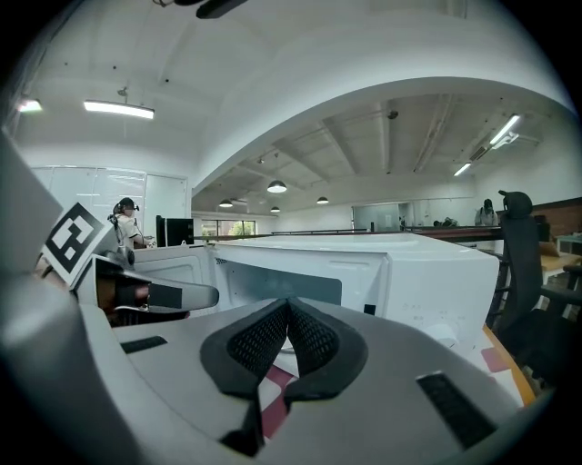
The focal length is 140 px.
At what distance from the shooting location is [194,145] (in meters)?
2.679

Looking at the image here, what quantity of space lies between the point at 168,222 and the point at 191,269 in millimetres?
1435

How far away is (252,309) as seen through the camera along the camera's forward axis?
8.6 centimetres

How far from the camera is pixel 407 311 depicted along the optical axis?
75mm

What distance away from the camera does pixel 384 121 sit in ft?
7.055

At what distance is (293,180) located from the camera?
5.215m

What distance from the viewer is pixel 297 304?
92 millimetres

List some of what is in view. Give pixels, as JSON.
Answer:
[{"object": "open white microwave", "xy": [427, 272]}]

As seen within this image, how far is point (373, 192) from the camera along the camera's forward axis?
15.407ft

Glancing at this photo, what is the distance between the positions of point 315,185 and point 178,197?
4773 millimetres

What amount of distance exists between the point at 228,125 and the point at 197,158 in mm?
1489

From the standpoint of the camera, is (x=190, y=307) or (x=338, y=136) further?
(x=338, y=136)

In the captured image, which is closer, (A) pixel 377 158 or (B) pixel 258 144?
(B) pixel 258 144

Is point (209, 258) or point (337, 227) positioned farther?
point (337, 227)

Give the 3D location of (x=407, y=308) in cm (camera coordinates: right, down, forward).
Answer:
(8.9, 5.9, 7.6)

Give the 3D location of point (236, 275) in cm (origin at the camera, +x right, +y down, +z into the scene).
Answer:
(-14.1, 12.3, 34.5)

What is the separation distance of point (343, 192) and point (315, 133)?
2.878 metres

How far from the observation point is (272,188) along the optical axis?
3.428m
